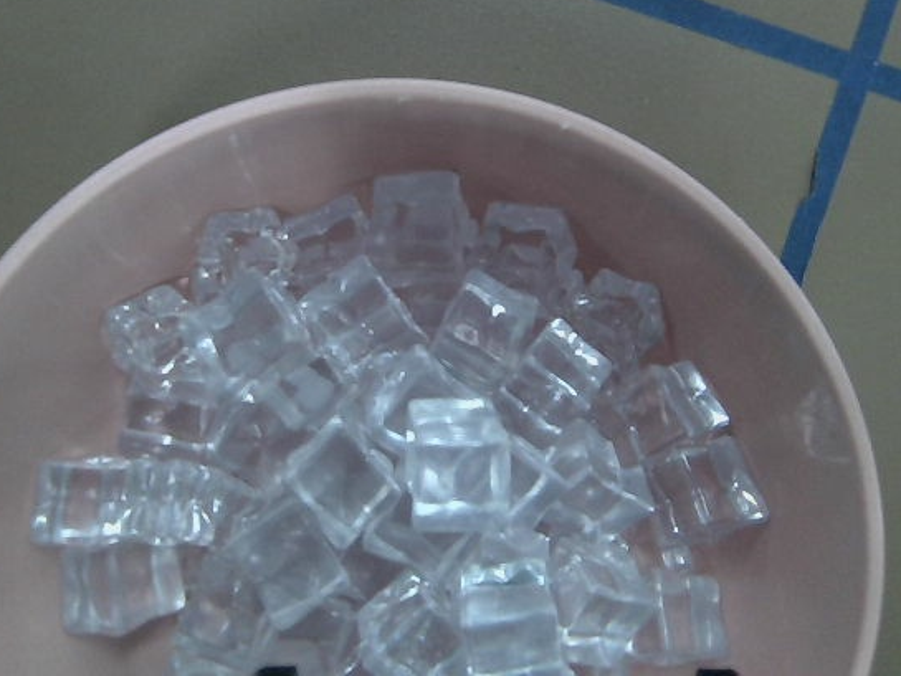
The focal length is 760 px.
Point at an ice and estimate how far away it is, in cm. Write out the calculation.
Location: (119, 585)
Edges: (63, 590), (182, 590)
Size in pixels = 182 − 63 = 119 px
Physical size ≈ 2.9 cm
Distance = focal length × physical size ÷ size in pixels = 760 × 2.9 ÷ 119 = 18.5 cm
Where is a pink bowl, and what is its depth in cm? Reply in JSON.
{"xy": [20, 390], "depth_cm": 17.1}
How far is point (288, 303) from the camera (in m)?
0.190
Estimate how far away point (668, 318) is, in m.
0.202
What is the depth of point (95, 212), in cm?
15.1
